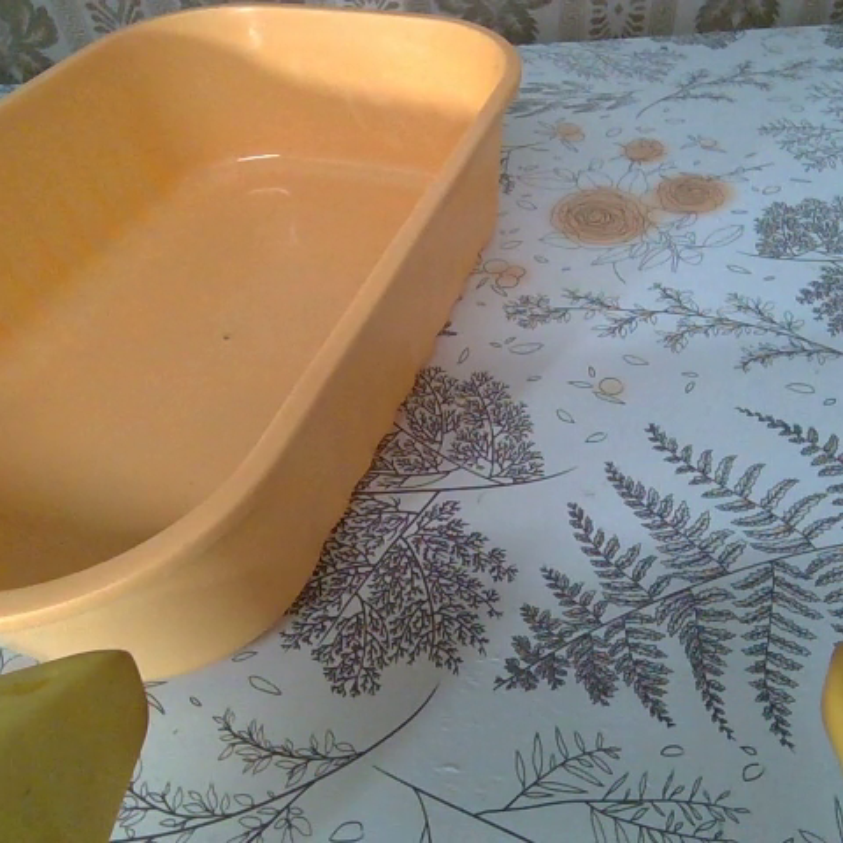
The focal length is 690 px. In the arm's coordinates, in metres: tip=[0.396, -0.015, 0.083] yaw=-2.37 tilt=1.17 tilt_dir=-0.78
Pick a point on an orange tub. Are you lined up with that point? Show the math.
Orange tub: at (192, 255)
Going straight down, the gripper lands at: (500, 805)
Gap right in the image ≈ -0.112 m
Gap up in the image ≈ 0.192 m
Image right, in the arm's axes = (cos(yaw), sin(yaw)) = (cos(-2.37), sin(-2.37)) = (-0.717, -0.697)
Image up, in the arm's axes = (-sin(yaw), cos(yaw)) = (0.697, -0.717)
Move = gap right × image right + gap up × image up = -0.112 × (-0.717, -0.697) + 0.192 × (0.697, -0.717) = (0.214, -0.060) m
Target = tip + move = (0.396, -0.015) + (0.214, -0.060) = (0.610, -0.075) m
Distance to move = √(0.214² + (-0.060)²) = 0.222 m
Lined up (within 0.02 m)? 0.222 ≥ 0.02, so no
